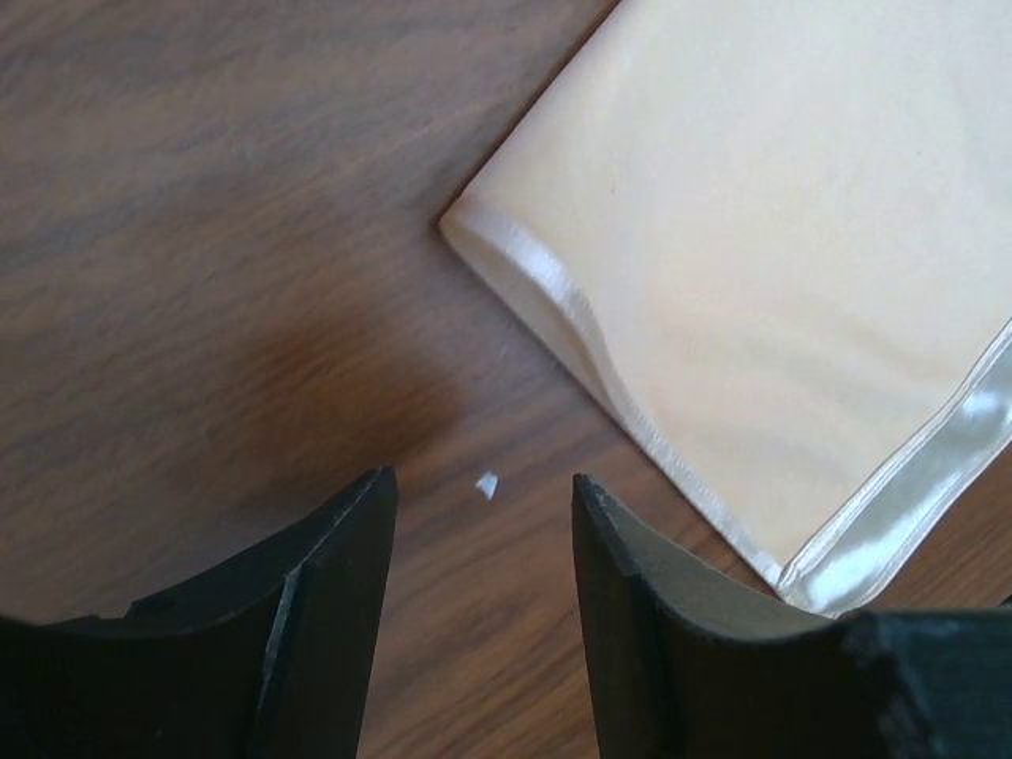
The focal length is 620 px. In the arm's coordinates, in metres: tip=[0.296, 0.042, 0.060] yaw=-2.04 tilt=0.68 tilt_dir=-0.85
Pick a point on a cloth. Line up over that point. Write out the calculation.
Cloth: pixel (747, 214)
Spot straight below the gripper: (443, 430)
Error right in the picture ≈ 0.108 m
Error up in the picture ≈ 0.068 m
Picture right, in the arm's axes = (cos(yaw), sin(yaw)) = (cos(-2.04), sin(-2.04)) = (-0.452, -0.892)
Picture up, in the arm's axes = (-sin(yaw), cos(yaw)) = (0.892, -0.452)
Move = error right · picture right + error up · picture up = 0.108 · (-0.452, -0.892) + 0.068 · (0.892, -0.452) = (0.012, -0.127) m
New position = tip + move = (0.296, 0.042) + (0.012, -0.127) = (0.308, -0.085) m
Distance to move = √(0.012² + (-0.127)²) = 0.128 m
Lined up before the move (within 0.02 m)? 0.128 ≥ 0.02, so no
